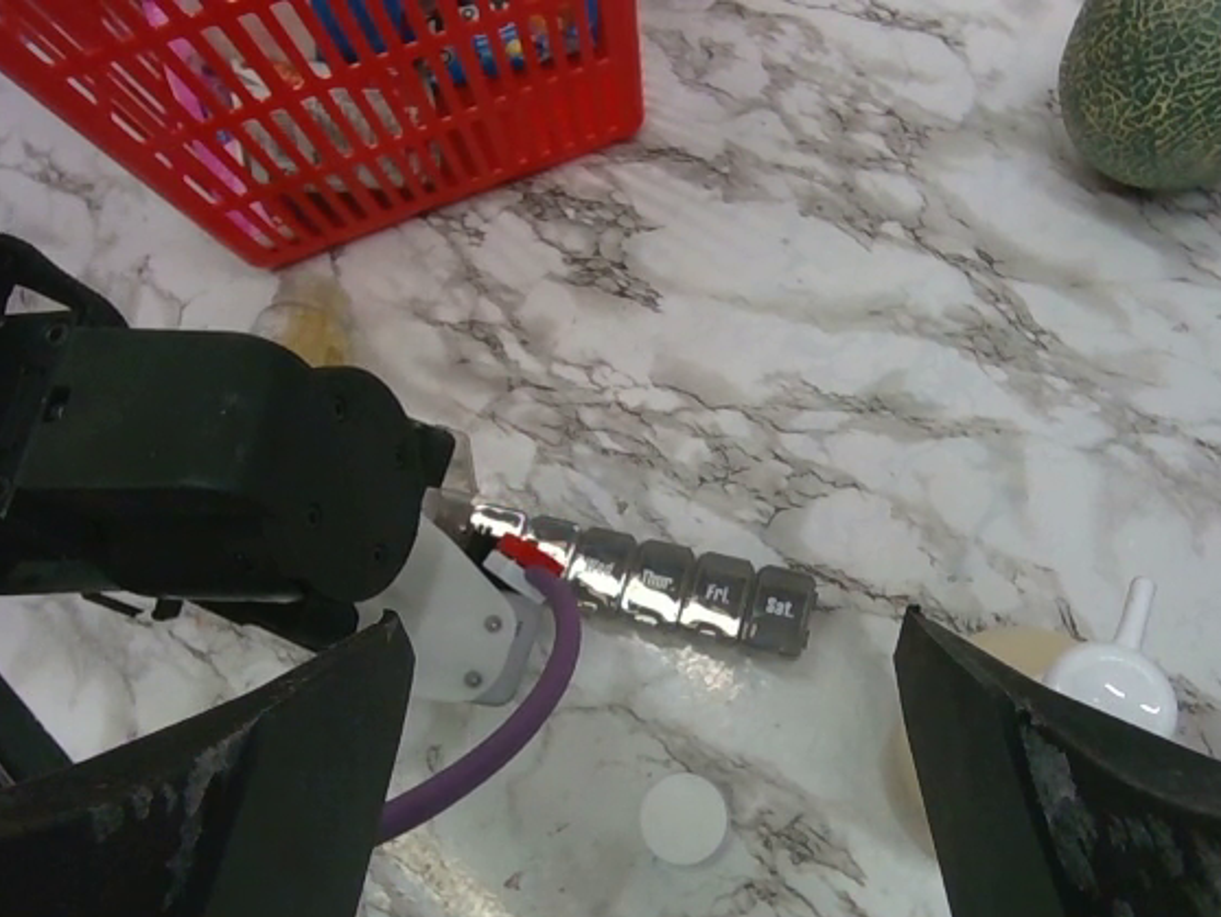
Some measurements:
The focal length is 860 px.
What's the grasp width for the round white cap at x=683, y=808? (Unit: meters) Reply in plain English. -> The physical width of the round white cap at x=683, y=808 comes out to 0.038 meters.
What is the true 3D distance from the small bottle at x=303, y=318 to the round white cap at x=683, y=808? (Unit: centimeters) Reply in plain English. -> The Euclidean distance from the small bottle at x=303, y=318 to the round white cap at x=683, y=808 measures 32.2 centimeters.
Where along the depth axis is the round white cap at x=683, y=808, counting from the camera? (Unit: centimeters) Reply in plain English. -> Measured from the camera, the round white cap at x=683, y=808 is 37.6 centimeters away.
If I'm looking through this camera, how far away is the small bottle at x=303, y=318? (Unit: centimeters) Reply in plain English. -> The small bottle at x=303, y=318 lies at roughly 45.8 centimeters from the camera.
